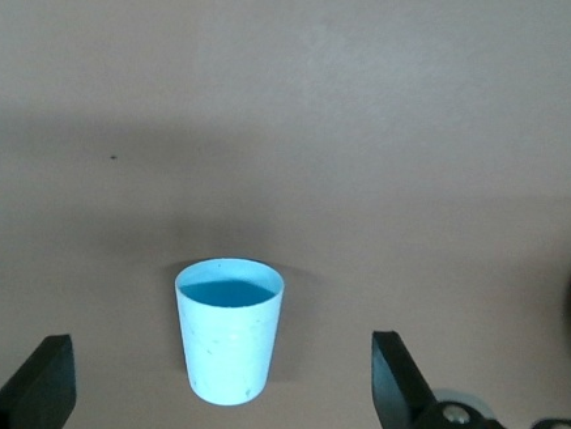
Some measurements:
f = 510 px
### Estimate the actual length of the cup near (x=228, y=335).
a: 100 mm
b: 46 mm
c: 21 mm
a

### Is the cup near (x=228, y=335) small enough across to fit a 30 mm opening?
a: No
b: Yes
a

